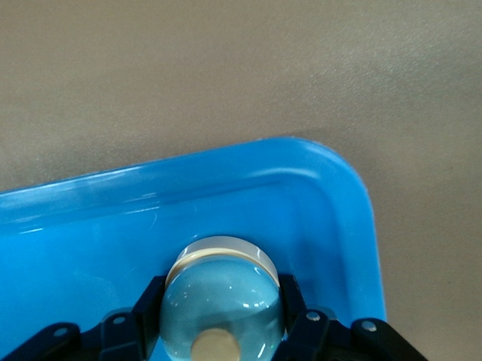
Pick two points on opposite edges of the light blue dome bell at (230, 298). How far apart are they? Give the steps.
True span: about 5.3 cm
Endpoints: (163, 298), (280, 298)
Apparent span = 280 - 163 = 117 px
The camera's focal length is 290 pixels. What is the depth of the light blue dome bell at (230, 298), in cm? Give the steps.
Depth = focal length * true span / apparent span = 290 * 5.3 / 117 = 13.1 cm
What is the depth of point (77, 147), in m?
0.149
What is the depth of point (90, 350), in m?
0.102
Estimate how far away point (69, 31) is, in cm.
13.9
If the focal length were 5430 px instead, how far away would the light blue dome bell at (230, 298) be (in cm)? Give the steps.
Depth = focal length * true span / apparent span = 5430 * 5.3 / 117 = 246.0 cm
